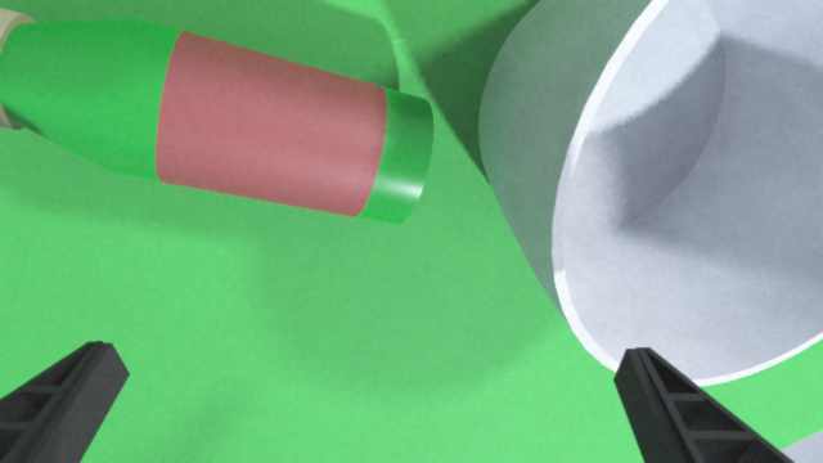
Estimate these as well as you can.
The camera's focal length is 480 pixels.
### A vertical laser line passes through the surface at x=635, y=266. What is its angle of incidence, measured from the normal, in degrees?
79 degrees

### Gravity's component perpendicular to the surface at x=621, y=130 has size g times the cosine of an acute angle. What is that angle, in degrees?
0 degrees

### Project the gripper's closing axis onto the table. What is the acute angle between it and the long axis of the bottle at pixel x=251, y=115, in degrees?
17 degrees

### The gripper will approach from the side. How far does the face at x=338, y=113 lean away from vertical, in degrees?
52 degrees

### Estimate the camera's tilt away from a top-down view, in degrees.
29 degrees

